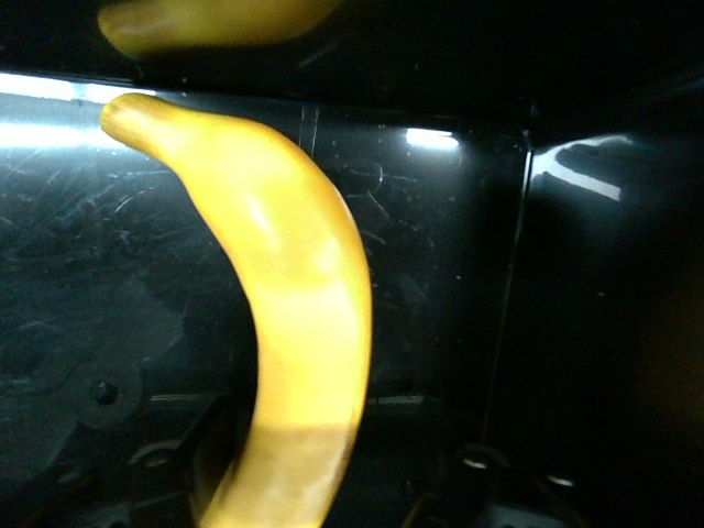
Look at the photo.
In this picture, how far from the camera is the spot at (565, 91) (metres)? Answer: 0.118
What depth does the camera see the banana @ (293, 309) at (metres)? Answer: 0.117
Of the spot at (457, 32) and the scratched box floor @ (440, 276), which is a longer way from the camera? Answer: scratched box floor @ (440, 276)
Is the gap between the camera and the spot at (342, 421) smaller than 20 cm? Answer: Yes.
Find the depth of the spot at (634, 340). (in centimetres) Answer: 10.9
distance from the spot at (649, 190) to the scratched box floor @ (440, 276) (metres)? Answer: 0.071
